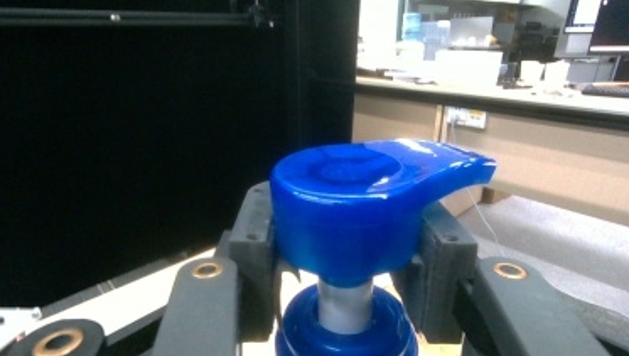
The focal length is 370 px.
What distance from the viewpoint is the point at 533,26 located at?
428.3cm

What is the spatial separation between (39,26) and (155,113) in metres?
0.391

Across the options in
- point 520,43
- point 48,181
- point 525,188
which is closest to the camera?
point 48,181

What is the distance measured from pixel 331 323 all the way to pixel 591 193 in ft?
5.208

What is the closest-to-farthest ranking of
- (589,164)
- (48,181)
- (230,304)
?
(230,304)
(48,181)
(589,164)

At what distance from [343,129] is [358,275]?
140.1cm

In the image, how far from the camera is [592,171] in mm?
1314

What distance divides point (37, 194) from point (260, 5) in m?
0.969

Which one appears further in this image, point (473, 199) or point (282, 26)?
point (473, 199)

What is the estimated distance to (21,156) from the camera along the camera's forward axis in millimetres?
1008

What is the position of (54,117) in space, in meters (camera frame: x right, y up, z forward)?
(-0.758, 0.177, 1.039)

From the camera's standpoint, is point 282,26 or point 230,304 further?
point 282,26

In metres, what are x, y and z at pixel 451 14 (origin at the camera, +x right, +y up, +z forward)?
(1.613, 1.936, 4.409)

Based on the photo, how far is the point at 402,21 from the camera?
4.511m

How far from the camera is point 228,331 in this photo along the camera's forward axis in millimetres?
56

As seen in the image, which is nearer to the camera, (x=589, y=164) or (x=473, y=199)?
(x=589, y=164)

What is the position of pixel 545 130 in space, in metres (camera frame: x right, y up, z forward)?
(0.851, 0.174, 1.379)

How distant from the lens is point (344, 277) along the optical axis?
0.079m

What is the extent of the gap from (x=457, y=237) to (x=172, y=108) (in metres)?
1.326

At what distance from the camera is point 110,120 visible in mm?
1143

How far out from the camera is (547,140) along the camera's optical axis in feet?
4.547

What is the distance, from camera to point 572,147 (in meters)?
1.336

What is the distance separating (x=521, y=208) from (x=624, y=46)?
95.2cm
